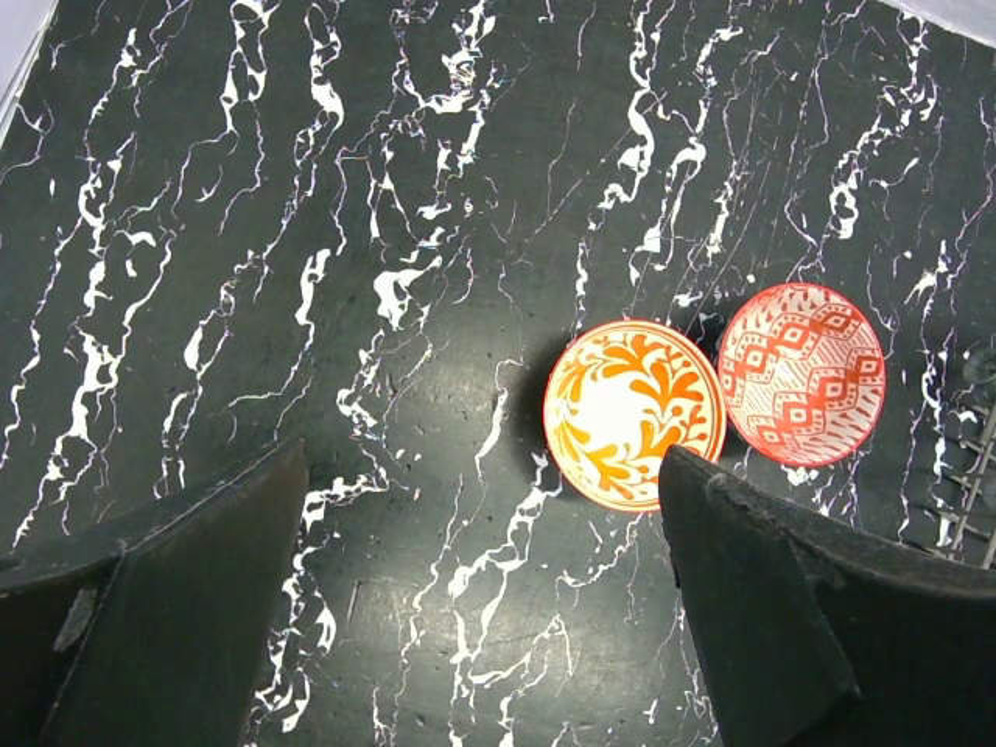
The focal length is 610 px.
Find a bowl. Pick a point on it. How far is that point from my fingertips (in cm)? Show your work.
Where the fingertips would meet: at (479, 455), depth ≈ 14.9 cm
Bowl: at (800, 354), depth ≈ 42.9 cm
Ahead = object depth - fingertip depth = 42.9 - 14.9 = 28.0 cm
Right of the fingertips ≈ 22.4 cm
Down from the fingertips ≈ -3.6 cm
Distance = sqrt(ahead^2 + right^2 + down^2) = sqrt(28.0^2 + 22.4^2 + (-3.6)^2) = 36.0 cm
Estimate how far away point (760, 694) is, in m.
0.09
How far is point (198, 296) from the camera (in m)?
0.39
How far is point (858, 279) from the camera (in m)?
0.46
